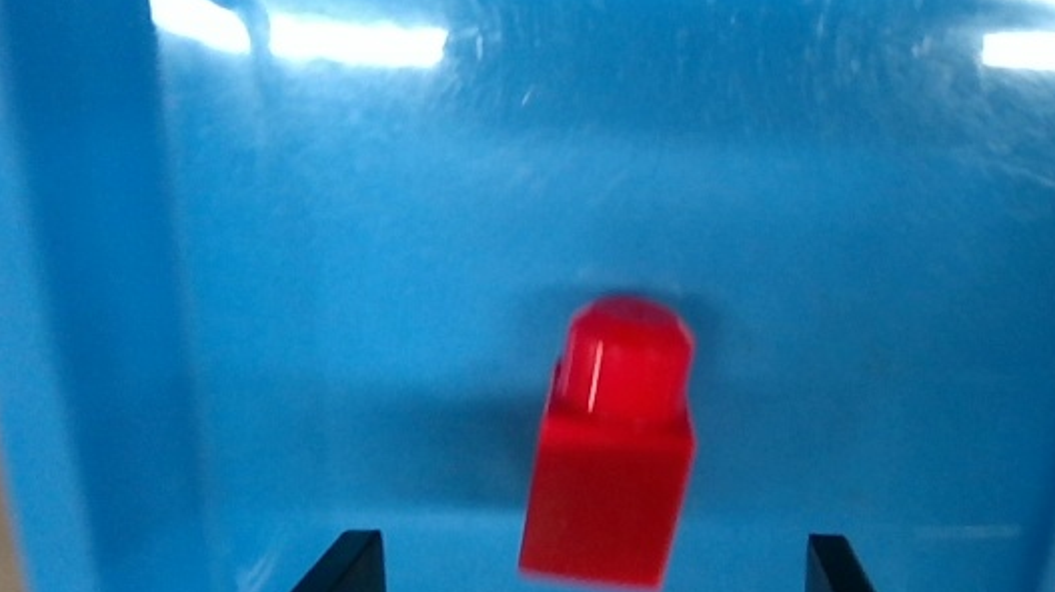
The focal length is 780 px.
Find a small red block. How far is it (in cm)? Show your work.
Position in the image: (611, 443)
Opposite edges: (539, 429), (693, 454)
Apparent size = √((693 - 539)² + (454 - 429)²) = 156 px
Physical size ≈ 3.1 cm
Depth = focal length × physical size / apparent size = 780 × 3.1 / 156 = 15.5 cm
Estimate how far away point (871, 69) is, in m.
0.160
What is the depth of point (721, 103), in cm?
16.2
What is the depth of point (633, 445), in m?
0.152
